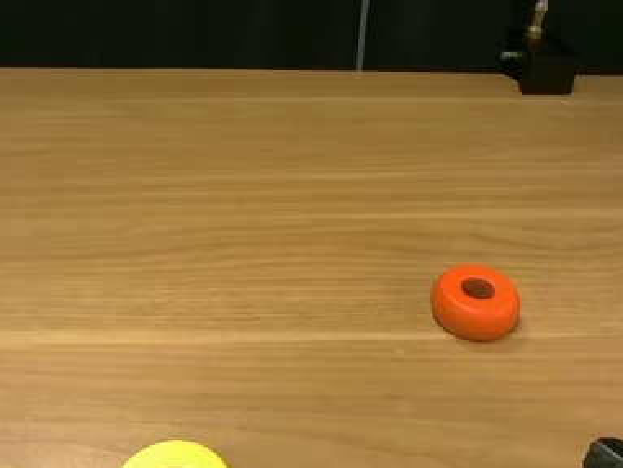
> Answer this for the image: the spot at pixel <226, 58> closer to the camera than the spot at pixel <615, 215>? (Y/N)
N
> If you stretched a string from the spot at pixel <185, 161> straight to the spot at pixel <615, 215>, how long would it be?
Roughly 28.9 cm in a straight line.
> how far away is the spot at pixel <51, 208> from the camera in this shot
Around 39.4 cm.
> How far back from the lens is the spot at pixel <141, 7>?
About 64.2 cm from the camera.
> what is distance of the spot at pixel <116, 287> to the camera
That's 33.8 cm.
> I'd like the distance from the camera to the spot at pixel <36, 283>.
The spot at pixel <36, 283> sits about 33.4 cm away.
> How far into the scene is the spot at pixel <185, 161>, counting from the camera?
45.1 cm or so.
> Distance of the spot at pixel <51, 208> relative to the spot at pixel <116, 287>?
It's about 9.3 cm.
